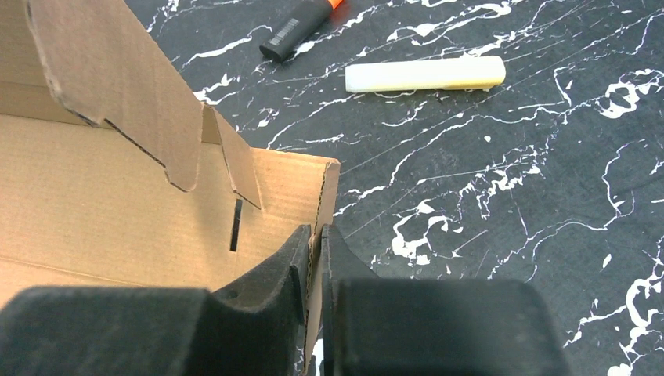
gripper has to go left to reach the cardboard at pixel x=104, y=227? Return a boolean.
True

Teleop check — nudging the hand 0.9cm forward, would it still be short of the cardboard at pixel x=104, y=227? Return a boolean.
True

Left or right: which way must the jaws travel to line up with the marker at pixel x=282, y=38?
Left

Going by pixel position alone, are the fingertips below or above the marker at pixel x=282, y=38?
Below

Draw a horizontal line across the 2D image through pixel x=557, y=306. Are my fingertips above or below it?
Above

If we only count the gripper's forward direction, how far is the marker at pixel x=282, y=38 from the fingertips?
19.2cm

